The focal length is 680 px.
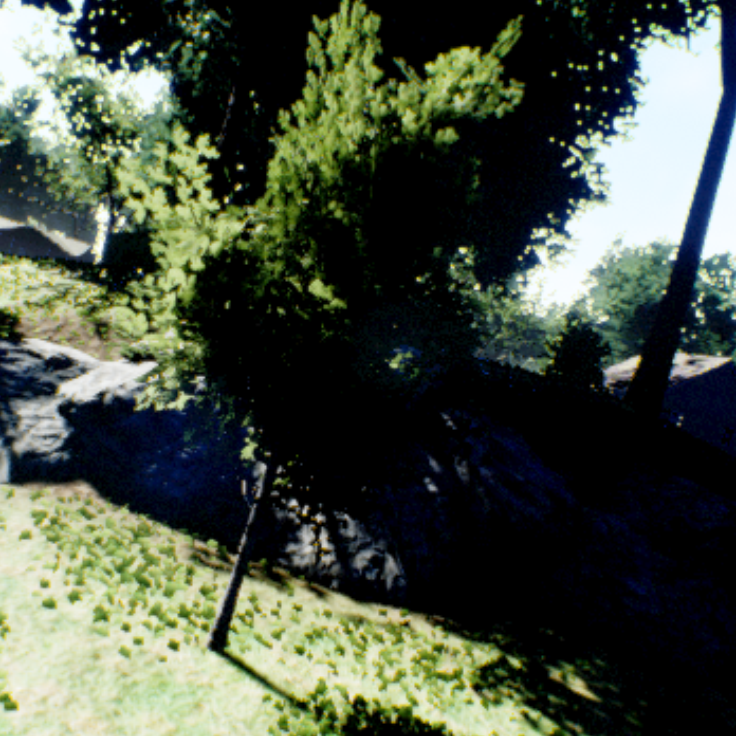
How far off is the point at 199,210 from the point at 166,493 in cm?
439

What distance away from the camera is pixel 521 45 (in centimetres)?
2953

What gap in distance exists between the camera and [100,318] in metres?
10.9

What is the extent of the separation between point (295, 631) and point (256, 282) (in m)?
3.63

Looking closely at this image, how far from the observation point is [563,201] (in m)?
33.2

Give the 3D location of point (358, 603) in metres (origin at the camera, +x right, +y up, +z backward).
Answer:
(-0.13, -2.63, -7.49)

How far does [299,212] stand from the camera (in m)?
4.57

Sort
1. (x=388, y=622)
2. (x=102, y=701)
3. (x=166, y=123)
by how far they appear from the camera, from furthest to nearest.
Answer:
(x=166, y=123) → (x=388, y=622) → (x=102, y=701)

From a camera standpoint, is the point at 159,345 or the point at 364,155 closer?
the point at 159,345

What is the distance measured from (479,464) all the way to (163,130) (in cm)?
3377

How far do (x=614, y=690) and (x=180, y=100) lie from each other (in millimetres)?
37645

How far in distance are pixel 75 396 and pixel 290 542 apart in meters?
3.44

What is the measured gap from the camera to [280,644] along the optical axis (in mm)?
5924

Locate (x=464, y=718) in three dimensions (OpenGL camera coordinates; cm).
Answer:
(79, -296, -573)

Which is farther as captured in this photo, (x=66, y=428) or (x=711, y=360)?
(x=711, y=360)

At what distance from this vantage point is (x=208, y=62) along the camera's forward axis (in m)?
29.1

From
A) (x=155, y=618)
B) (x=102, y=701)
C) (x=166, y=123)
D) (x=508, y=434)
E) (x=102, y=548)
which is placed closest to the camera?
(x=102, y=701)

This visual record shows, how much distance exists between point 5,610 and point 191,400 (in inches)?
150

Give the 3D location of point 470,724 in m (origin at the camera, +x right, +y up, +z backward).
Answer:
(0.83, -2.97, -5.66)

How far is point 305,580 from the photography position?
7662mm

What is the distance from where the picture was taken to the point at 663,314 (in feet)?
53.2

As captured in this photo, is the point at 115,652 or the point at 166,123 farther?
the point at 166,123

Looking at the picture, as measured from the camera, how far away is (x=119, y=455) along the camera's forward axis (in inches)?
330
